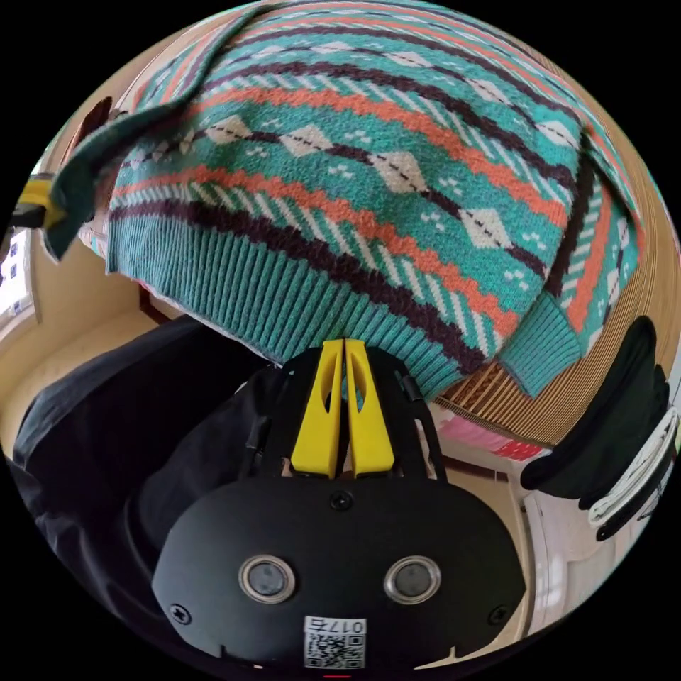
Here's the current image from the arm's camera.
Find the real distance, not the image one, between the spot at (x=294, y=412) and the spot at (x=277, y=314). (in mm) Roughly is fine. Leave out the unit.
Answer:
108
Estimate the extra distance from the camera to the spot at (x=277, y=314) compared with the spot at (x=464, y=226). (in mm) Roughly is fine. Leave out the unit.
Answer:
54
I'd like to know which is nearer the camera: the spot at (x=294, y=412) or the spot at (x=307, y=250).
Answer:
spot at (x=294, y=412)
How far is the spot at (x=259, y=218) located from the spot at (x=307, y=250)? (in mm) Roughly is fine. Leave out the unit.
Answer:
49
